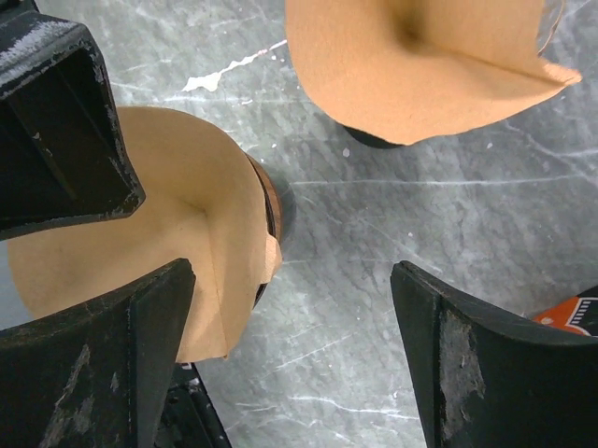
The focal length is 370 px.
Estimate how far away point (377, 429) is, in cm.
36.8
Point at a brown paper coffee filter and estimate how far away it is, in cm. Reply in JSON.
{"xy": [405, 72], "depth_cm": 16.3}
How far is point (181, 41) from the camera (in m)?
0.347
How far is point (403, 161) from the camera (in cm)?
34.2
